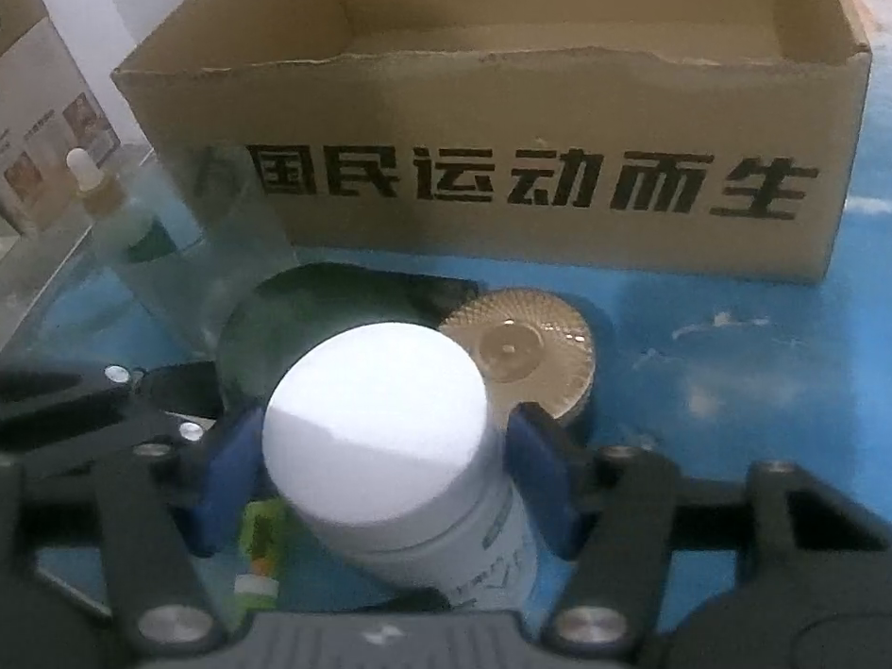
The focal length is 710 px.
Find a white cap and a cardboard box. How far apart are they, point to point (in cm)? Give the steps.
White cap: at (380, 443), depth ≈ 12.3 cm
Cardboard box: at (563, 60), depth ≈ 22.4 cm
Offset in the image plane ≈ 11.5 cm
Depth offset = 22.4 - 12.3 = 10.1 cm
Straight-line distance = √(offset in the image plane² + depth offset²) = √(11.5² + 10.1²) = 15.3 cm
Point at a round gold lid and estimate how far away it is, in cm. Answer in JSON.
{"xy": [527, 342], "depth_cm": 23.4}
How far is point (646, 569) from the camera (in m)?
0.065
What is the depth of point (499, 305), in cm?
24.7
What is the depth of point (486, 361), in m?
0.234
